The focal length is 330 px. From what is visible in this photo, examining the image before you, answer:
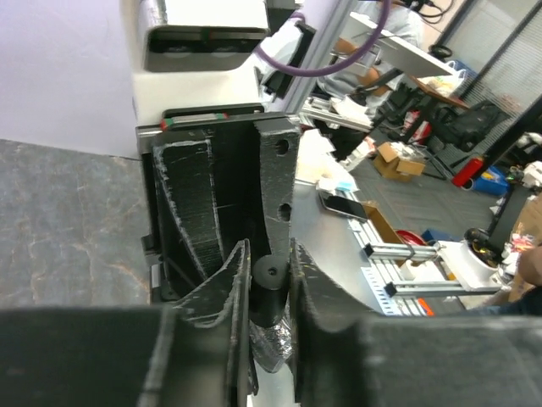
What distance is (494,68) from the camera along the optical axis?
366.5 cm

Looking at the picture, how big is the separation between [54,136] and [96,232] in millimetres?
266

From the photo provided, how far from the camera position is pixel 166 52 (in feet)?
0.39

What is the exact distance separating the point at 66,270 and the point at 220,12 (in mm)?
509

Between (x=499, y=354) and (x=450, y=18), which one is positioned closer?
(x=499, y=354)

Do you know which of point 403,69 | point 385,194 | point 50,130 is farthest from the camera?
point 385,194

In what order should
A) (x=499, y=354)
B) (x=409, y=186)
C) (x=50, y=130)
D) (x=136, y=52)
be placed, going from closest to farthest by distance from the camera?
(x=499, y=354) < (x=136, y=52) < (x=50, y=130) < (x=409, y=186)

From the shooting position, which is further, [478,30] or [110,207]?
[478,30]

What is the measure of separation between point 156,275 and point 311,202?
0.47 meters

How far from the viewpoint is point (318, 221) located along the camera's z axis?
841 millimetres

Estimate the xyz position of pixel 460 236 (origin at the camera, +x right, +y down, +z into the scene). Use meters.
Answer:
(1.671, 0.285, 2.988)

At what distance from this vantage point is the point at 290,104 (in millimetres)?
783

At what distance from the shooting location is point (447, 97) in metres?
3.18

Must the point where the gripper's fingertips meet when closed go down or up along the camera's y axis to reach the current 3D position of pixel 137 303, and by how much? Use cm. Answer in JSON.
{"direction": "down", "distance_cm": 13.2}

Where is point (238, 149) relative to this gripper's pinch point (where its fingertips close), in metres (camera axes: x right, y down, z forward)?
(-0.016, -0.044, 0.008)

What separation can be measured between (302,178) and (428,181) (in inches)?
124.39

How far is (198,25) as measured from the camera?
0.10 m

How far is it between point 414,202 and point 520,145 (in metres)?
1.84

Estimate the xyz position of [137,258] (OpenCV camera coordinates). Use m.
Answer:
(-0.233, 0.090, 0.556)

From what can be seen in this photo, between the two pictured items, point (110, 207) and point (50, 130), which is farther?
point (50, 130)

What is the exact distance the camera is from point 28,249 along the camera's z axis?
48.9 cm

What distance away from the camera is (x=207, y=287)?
93 millimetres

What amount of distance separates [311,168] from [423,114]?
332.0cm

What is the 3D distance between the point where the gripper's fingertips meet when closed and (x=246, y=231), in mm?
33

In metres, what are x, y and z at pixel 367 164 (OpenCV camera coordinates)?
(0.901, -0.388, 3.248)

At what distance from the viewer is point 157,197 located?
0.487ft

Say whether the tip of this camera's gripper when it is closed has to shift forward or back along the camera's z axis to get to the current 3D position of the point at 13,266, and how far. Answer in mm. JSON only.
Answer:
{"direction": "forward", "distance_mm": 313}
